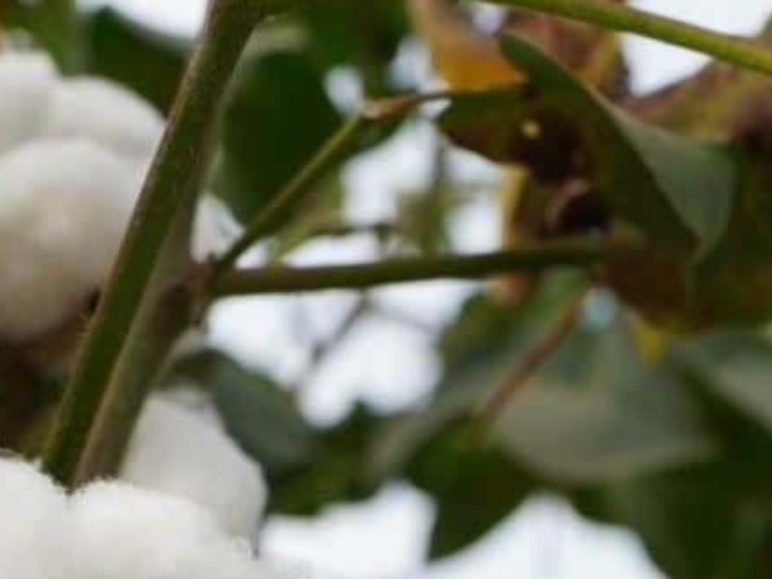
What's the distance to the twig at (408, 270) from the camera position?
About 41.1 cm from the camera.
